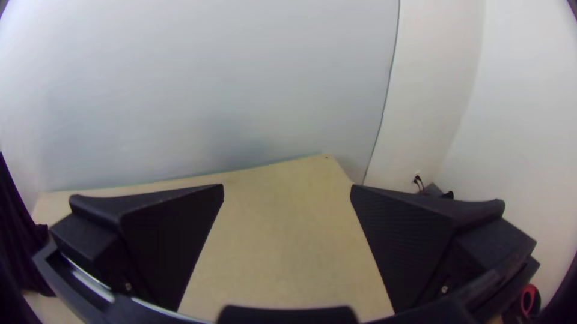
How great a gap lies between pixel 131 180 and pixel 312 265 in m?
0.58

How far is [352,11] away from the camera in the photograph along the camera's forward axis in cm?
48.7

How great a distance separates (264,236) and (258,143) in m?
0.29

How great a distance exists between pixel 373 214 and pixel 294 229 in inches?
14.37

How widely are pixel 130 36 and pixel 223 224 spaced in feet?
1.60

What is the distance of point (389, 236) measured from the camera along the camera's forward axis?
0.07m

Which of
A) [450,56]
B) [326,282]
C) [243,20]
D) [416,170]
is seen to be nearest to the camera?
[326,282]

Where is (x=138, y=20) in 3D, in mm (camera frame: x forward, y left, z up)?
(317, 341, 266)

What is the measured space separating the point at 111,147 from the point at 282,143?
1.767ft

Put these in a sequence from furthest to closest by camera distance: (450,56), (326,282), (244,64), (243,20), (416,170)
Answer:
(416,170)
(450,56)
(244,64)
(243,20)
(326,282)

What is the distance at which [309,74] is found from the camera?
552 millimetres

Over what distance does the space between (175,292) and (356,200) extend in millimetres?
95

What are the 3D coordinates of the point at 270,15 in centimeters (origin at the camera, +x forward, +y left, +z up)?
(43.0, 4.5, 29.3)

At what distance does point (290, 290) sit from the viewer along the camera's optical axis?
0.29 meters

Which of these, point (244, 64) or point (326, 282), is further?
point (244, 64)

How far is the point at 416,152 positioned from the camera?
3.325 ft

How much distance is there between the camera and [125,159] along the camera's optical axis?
1.533ft

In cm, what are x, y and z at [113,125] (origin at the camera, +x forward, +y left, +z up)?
(41.0, 47.8, 3.4)

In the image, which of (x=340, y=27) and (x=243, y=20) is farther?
(x=340, y=27)

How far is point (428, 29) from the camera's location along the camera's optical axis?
0.60 meters

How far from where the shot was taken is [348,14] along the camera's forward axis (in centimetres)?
48.9

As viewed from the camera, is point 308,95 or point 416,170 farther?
point 416,170

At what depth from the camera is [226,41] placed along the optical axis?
1.414 feet
